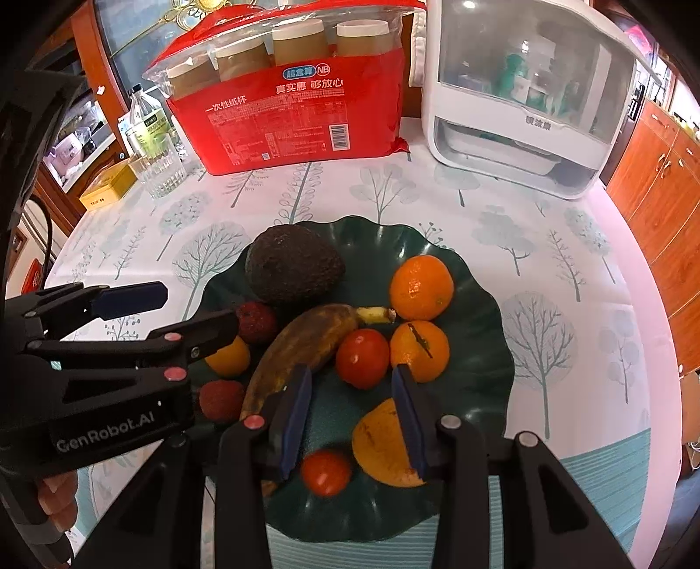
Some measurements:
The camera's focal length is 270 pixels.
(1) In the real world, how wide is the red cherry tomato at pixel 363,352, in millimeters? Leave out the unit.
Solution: 32
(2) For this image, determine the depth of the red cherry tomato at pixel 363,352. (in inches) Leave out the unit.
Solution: 6.2
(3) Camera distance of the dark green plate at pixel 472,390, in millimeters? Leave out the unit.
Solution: 154
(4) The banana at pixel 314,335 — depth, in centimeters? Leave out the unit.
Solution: 15.9
